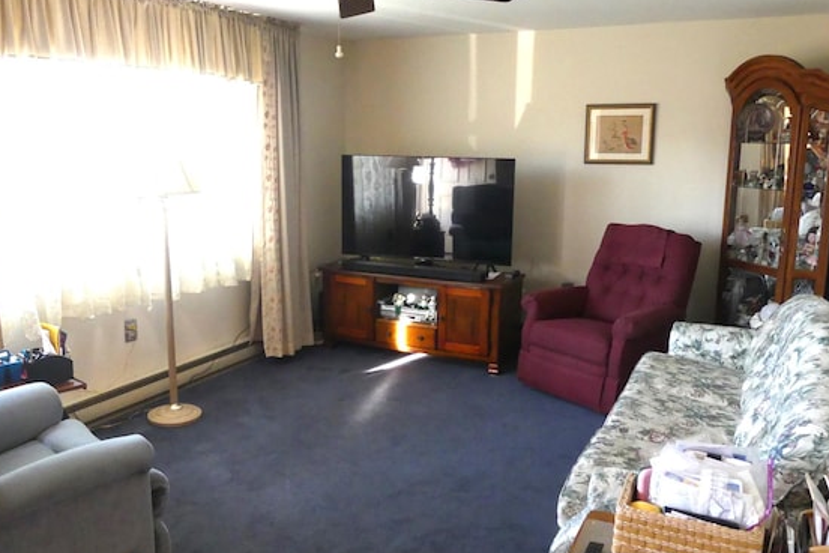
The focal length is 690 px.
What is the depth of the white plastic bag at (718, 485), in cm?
160.8
